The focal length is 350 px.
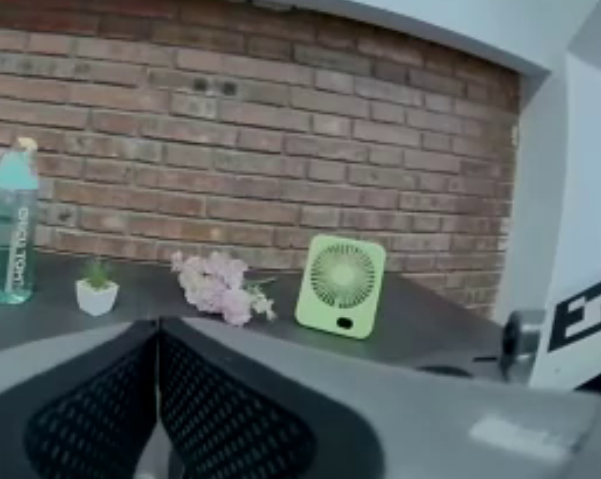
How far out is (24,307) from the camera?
0.467m

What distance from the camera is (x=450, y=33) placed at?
91.2cm

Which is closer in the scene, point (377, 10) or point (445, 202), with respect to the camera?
point (377, 10)

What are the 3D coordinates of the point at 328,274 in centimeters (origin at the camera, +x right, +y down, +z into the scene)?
(5.2, 6.4, 69.1)

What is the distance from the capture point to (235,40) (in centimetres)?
78.5

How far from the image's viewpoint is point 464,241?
4.110 feet

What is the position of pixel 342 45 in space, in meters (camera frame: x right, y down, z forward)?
(0.144, -0.520, 0.911)

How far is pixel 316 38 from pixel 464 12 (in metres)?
0.442

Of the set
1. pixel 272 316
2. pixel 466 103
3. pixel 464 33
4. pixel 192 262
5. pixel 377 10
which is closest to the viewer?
pixel 272 316

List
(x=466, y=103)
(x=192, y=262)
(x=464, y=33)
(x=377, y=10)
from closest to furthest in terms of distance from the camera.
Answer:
1. (x=192, y=262)
2. (x=377, y=10)
3. (x=464, y=33)
4. (x=466, y=103)

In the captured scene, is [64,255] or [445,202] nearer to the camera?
[64,255]

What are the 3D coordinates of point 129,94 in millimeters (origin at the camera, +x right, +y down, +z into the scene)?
(-389, -337, 709)

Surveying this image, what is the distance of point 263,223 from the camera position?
3.049 ft

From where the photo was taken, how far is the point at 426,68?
1.045 metres

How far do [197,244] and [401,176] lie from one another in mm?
620

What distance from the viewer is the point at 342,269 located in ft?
2.256

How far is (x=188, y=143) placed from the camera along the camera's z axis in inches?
31.47

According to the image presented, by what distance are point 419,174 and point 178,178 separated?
71.9cm

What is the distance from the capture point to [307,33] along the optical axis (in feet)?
2.825

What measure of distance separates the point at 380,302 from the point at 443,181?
503 mm

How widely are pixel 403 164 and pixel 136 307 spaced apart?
2.734 feet

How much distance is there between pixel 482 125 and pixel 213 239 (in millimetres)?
973

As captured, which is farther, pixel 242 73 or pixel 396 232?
pixel 396 232
